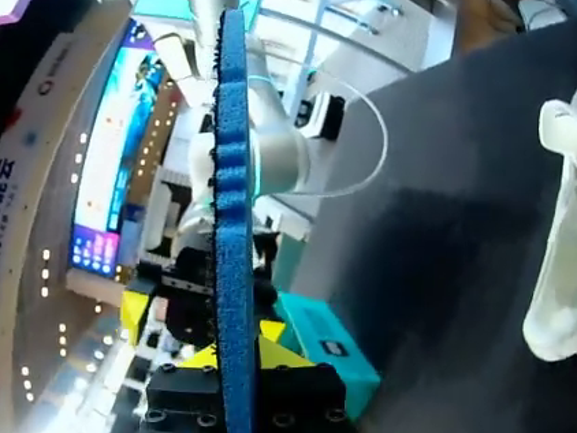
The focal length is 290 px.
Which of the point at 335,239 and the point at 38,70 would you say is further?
the point at 38,70

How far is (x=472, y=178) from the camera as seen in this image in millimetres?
408

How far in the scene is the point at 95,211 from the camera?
5486 mm

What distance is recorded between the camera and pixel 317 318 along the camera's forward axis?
2.167ft

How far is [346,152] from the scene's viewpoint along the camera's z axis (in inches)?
37.46

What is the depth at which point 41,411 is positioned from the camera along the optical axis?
364.7 centimetres

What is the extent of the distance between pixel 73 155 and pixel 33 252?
2.281 metres

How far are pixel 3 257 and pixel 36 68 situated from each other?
3724 millimetres

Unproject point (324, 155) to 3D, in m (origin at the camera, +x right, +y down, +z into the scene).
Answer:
(0.439, -0.725, 3.366)

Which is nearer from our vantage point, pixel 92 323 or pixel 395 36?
pixel 395 36

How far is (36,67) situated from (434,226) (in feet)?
20.335

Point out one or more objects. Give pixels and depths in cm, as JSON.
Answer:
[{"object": "insole", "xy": [230, 220], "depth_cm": 5.8}]

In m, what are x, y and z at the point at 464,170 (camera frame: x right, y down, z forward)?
(0.306, -0.081, 0.429)

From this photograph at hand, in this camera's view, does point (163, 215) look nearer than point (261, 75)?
No

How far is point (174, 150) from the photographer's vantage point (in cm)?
582.4

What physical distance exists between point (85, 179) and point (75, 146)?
2.689 feet

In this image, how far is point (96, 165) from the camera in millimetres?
5315

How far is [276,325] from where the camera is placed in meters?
0.210
